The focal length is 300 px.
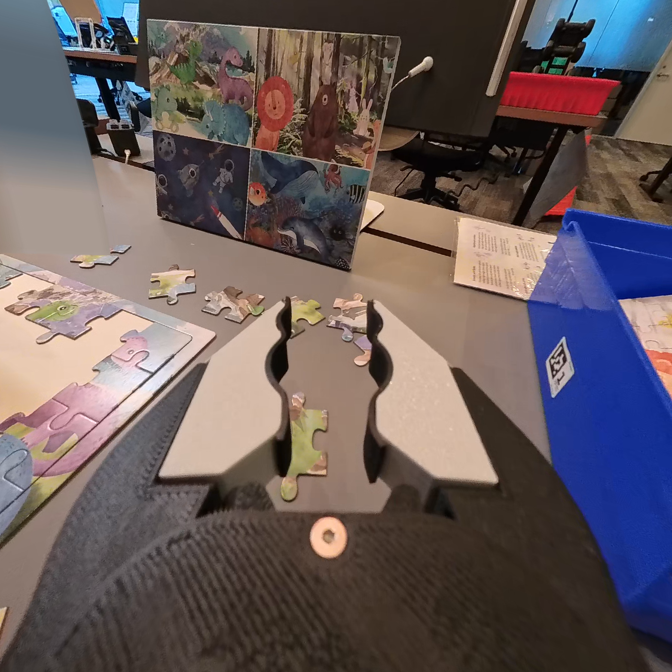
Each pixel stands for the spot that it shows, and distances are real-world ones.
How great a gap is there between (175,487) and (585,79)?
1.710 m

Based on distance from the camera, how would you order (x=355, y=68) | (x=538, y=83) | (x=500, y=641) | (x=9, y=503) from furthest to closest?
(x=538, y=83) → (x=355, y=68) → (x=9, y=503) → (x=500, y=641)

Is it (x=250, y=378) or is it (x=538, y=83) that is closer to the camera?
(x=250, y=378)

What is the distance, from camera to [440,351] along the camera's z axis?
28.2 cm

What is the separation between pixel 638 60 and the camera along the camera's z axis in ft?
14.848

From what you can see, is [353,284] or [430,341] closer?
[430,341]

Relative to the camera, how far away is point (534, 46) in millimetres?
4349

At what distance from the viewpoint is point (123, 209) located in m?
0.450

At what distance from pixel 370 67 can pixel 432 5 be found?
81mm

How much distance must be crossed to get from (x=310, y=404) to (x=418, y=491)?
170 mm

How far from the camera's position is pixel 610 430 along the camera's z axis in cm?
15.6

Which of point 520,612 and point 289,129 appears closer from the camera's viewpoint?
point 520,612

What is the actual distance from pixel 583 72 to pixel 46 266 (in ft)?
24.534

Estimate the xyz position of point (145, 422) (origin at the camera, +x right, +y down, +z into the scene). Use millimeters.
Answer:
(-47, 21, 73)

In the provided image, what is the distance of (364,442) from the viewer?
0.204 metres

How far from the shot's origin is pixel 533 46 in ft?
14.268

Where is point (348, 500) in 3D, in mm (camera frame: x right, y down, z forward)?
(7, 99, 184)

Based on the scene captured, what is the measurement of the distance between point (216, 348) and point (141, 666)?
24.2 centimetres

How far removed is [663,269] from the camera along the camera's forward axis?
0.286 meters

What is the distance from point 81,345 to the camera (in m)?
0.254

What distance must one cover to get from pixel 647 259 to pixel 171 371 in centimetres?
43.6

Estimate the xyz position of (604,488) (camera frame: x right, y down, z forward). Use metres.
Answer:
(0.131, 0.074, 0.151)

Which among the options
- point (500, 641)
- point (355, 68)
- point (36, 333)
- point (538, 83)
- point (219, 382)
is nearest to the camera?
point (500, 641)
